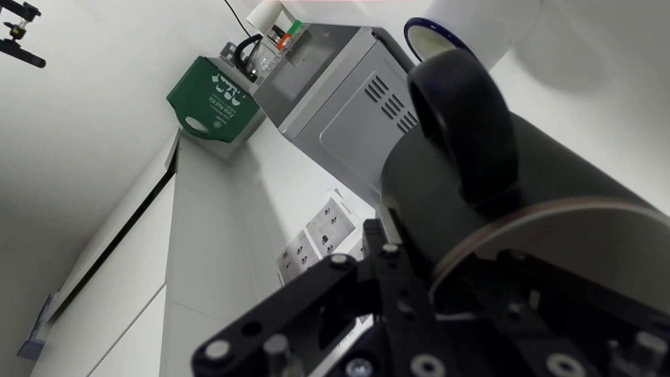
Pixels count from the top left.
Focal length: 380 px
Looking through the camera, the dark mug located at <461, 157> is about 0.12 m away.
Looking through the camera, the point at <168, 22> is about 1.25 m away.
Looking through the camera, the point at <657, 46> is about 0.27 m away.
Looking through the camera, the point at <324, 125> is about 0.61 m away.
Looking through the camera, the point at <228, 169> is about 1.43 m away.
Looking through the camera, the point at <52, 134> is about 1.25 m away.
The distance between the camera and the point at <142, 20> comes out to 1.23 m.
